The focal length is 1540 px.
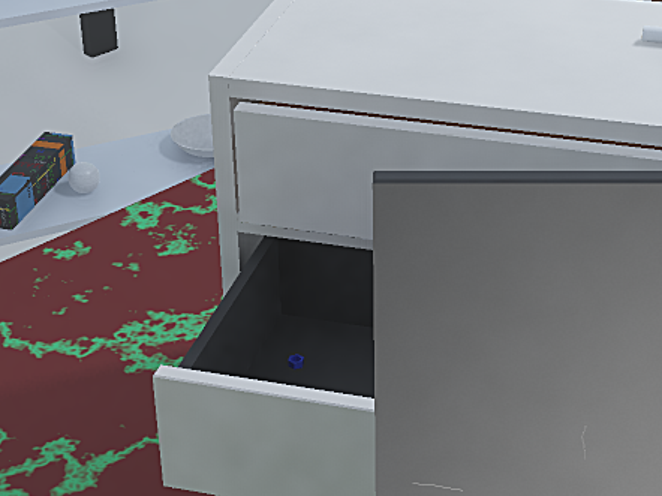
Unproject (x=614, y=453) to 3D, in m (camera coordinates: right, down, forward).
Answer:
(0.101, 0.073, 0.543)

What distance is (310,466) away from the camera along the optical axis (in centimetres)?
89.9

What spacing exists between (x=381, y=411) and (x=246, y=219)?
48.8 cm

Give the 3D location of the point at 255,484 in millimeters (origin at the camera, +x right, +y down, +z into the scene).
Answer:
(-45, 141, 919)

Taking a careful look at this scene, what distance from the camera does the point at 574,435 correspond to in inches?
21.22

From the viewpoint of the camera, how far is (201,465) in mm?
924

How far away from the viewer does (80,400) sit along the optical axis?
1.211 m

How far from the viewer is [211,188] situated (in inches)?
59.22

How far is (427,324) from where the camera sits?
1.697ft

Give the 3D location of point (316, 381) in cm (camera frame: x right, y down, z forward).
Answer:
(-0.9, 8.9, 102.8)

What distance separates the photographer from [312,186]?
98.5 centimetres

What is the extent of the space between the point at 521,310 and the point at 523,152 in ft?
1.397

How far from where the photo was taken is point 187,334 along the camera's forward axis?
1.287m

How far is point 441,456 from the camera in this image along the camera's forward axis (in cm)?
54.6
